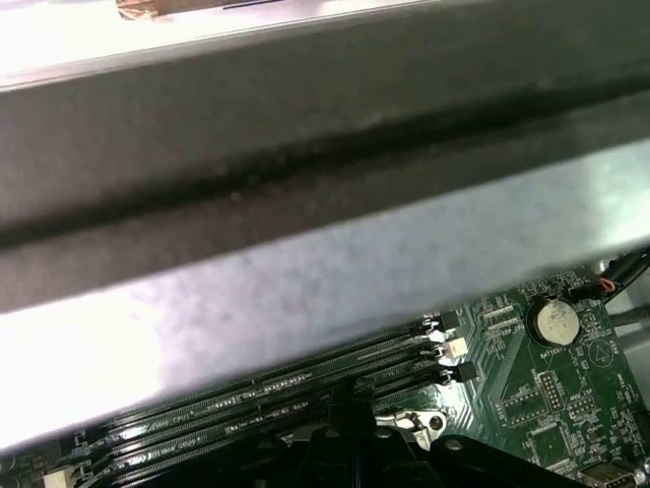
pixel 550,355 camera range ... 18 cm
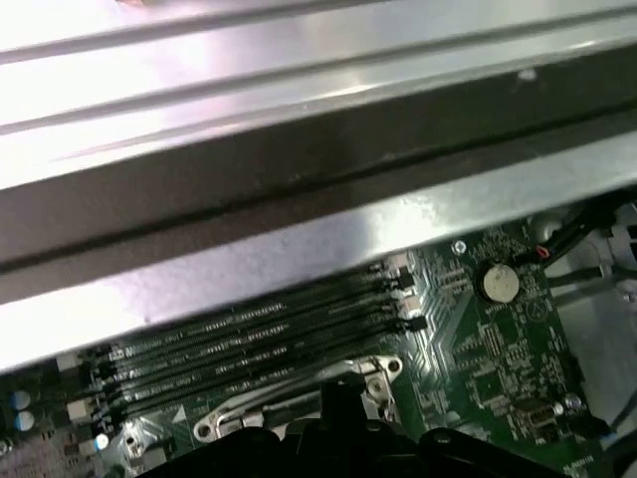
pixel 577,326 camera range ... 23 cm
